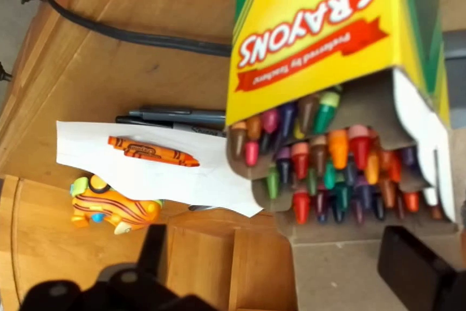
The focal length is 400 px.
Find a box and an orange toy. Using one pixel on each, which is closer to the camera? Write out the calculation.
Box: pixel (308, 60), depth ≈ 14.4 cm
Orange toy: pixel (113, 207), depth ≈ 51.0 cm
Comparison: 14.4 < 51.0
Closer: box
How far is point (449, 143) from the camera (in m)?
0.144
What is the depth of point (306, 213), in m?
0.171
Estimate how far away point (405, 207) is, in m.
0.157
